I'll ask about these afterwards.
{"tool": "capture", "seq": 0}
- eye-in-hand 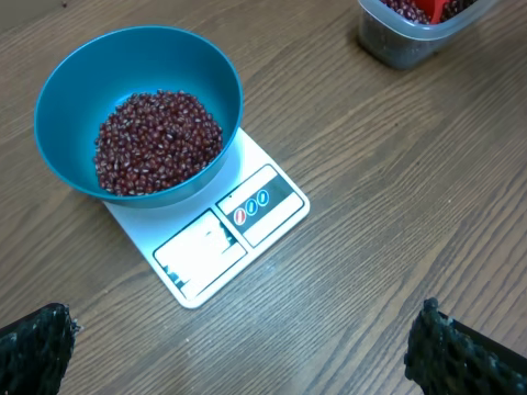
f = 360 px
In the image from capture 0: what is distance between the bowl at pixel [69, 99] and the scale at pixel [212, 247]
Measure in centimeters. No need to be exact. 18 centimeters.
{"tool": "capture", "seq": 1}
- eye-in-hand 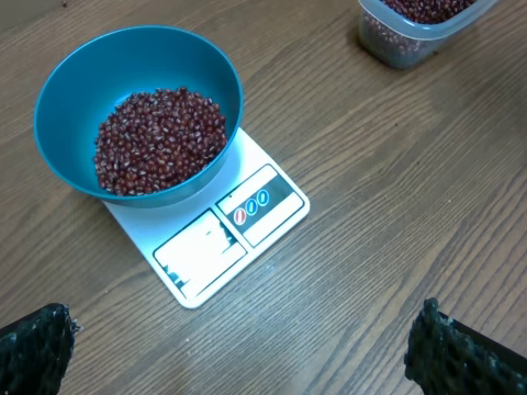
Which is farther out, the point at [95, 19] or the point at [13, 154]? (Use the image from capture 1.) The point at [95, 19].
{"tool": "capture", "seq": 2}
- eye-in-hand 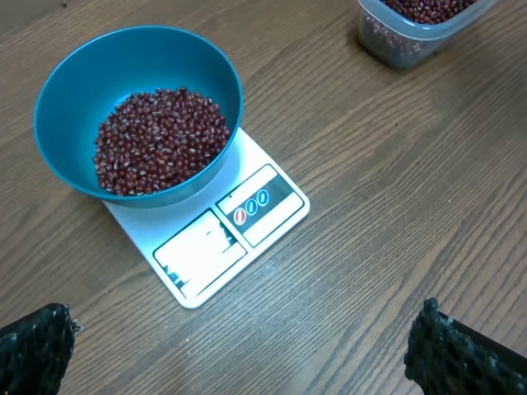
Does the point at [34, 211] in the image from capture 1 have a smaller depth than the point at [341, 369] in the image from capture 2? No.
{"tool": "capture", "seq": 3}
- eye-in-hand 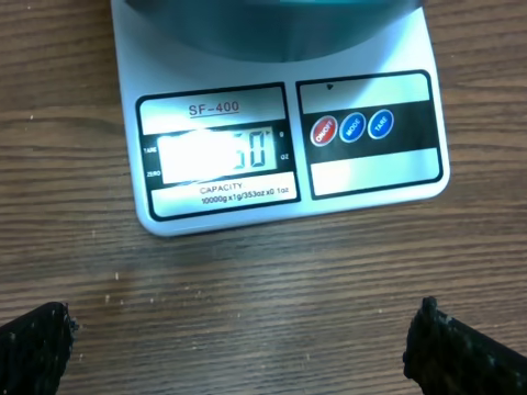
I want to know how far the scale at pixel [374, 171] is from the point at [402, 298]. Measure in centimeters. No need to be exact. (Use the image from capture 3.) 7 centimeters.
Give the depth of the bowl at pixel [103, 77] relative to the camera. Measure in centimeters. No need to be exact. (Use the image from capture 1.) 33 centimeters.
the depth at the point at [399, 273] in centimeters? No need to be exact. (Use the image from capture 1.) 34 centimeters.
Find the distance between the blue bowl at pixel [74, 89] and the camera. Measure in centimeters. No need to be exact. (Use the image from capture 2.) 31 centimeters.
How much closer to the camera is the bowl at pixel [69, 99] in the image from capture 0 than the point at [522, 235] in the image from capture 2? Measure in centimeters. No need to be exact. 5 centimeters.
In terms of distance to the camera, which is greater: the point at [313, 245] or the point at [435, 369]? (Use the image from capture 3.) The point at [313, 245].
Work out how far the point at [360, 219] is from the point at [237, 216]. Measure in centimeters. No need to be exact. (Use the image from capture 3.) 7 centimeters.
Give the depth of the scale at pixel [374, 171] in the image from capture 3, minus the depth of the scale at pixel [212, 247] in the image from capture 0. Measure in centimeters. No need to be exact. -15 centimeters.
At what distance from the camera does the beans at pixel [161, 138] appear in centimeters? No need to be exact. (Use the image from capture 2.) 32 centimeters.
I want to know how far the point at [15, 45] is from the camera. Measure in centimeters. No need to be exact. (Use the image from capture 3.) 17 centimeters.
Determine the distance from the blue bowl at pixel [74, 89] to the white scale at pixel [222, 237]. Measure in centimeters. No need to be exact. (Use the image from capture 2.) 19 centimeters.
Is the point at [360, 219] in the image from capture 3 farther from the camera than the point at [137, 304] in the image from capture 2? No.
